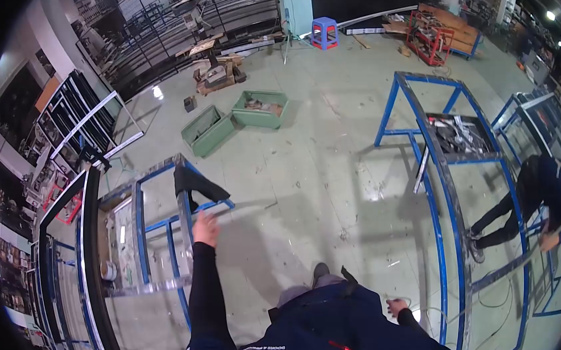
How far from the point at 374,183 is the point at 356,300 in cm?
126.3

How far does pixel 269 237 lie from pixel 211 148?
1.065 meters

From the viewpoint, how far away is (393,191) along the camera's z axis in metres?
1.477

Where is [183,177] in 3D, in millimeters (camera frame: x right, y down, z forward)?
(-483, 14, 943)

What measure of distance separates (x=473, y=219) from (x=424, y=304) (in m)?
0.847

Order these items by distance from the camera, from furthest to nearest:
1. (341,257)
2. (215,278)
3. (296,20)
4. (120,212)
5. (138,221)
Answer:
(296,20), (341,257), (120,212), (138,221), (215,278)

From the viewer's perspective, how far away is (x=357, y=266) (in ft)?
4.208

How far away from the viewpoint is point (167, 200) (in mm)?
1867

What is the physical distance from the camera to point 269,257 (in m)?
1.443

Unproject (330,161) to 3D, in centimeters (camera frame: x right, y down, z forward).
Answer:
(42.3, -11.2, 170.4)

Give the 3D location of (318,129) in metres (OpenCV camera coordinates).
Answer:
(0.348, -0.424, 1.847)

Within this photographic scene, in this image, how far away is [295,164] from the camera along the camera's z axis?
1.778 meters

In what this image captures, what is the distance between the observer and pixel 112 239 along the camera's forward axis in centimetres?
92.5

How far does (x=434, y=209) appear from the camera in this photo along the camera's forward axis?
117.0 cm

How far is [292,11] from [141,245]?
11.263 feet

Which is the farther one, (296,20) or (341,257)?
(296,20)

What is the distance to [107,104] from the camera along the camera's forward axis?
2.738 meters

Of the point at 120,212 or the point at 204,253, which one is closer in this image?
the point at 204,253

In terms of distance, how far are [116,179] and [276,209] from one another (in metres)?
2.186

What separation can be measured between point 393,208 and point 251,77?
227.7cm

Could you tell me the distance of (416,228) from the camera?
1.308m

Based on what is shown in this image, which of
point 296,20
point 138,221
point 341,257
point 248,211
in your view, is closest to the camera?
point 138,221

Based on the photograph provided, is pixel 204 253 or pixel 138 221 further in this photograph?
pixel 138 221
